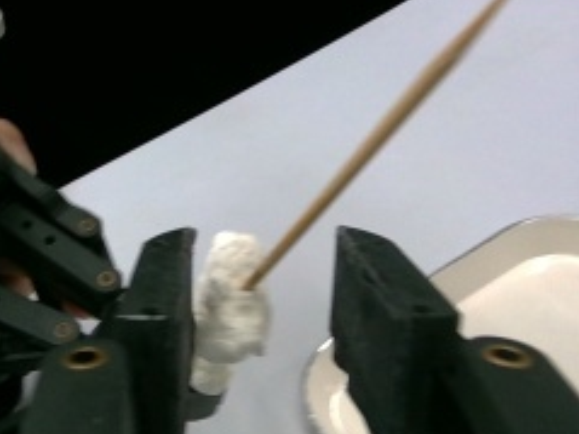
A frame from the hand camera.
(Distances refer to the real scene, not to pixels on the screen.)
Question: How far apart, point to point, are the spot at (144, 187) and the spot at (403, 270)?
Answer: Best guess: 373 millimeters.

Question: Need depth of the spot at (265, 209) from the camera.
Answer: I'd say 352 millimeters.

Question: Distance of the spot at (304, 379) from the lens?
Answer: About 221 millimeters.

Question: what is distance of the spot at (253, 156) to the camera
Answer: Roughly 414 millimeters.

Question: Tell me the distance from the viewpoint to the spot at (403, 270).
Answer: Roughly 84 millimeters.

